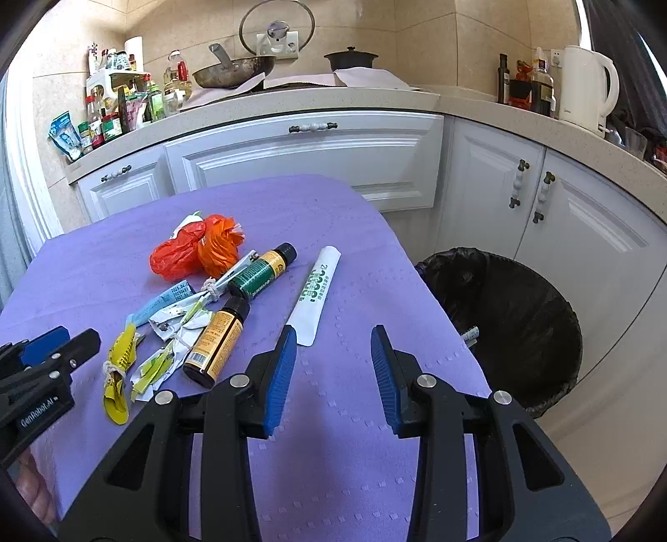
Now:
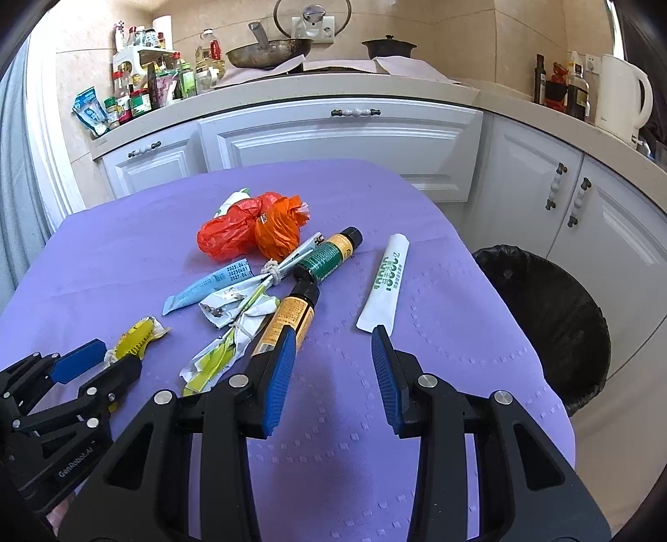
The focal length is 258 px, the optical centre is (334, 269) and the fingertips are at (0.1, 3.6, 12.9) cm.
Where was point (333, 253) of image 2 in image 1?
[264, 269]
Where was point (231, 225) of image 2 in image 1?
[178, 248]
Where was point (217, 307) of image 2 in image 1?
[162, 322]
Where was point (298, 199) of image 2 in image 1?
[232, 220]
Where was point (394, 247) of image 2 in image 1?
[323, 259]
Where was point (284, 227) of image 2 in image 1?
[220, 247]
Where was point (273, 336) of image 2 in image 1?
[201, 346]
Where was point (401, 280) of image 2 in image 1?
[327, 291]
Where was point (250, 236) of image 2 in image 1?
[195, 257]
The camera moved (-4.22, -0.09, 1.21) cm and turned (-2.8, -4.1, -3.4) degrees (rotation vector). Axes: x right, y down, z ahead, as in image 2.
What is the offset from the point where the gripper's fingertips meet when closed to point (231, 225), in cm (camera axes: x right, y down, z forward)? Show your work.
Same point in image 1: (178, 248)
Lens distortion: too large to triangulate
Estimated depth: about 20.9 cm
Right of the camera: about -9.0 cm
Down from the camera: about -3.8 cm
From the fingertips = (right, down, depth) - fingertips = (-9.0, -3.8, 20.9) - (0.1, 3.6, 12.9) = (-9.1, -7.4, 8.0) cm
Between the fingers? no
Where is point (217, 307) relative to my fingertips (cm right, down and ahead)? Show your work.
Same point in image 1: (162, 322)
Lens distortion: too large to triangulate
Estimated depth: about 16.1 cm
Right of the camera: about -8.0 cm
Down from the camera: about 2.6 cm
From the fingertips = (right, down, depth) - fingertips = (-8.0, 2.6, 16.1) - (0.1, 3.6, 12.9) = (-8.1, -1.0, 3.2) cm
Between the fingers? no
